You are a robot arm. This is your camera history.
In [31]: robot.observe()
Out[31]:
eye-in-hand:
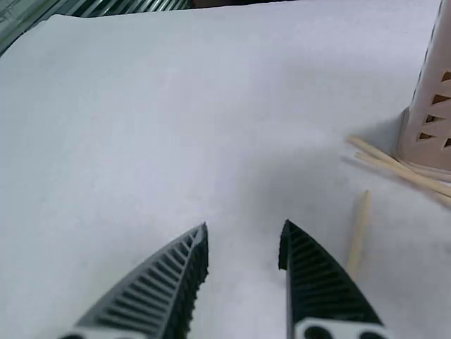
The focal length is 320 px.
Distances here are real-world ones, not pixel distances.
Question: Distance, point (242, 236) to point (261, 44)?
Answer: 0.235 m.

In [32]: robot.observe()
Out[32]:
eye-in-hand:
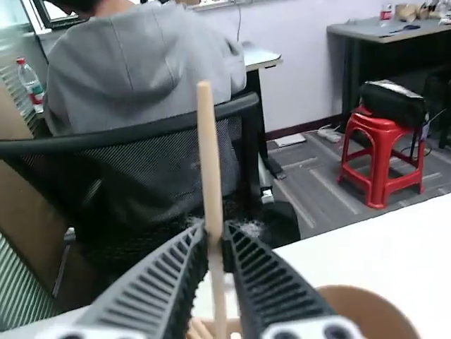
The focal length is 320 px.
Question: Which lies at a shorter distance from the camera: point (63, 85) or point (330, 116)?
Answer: Point (63, 85).

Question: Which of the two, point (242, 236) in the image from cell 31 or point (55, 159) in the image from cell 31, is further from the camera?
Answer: Point (55, 159) in the image from cell 31.

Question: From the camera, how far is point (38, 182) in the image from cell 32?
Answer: 0.633 m.

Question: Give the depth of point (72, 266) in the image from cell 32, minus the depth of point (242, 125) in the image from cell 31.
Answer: 0.894 m.

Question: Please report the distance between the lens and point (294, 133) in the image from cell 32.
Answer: 2.333 m.

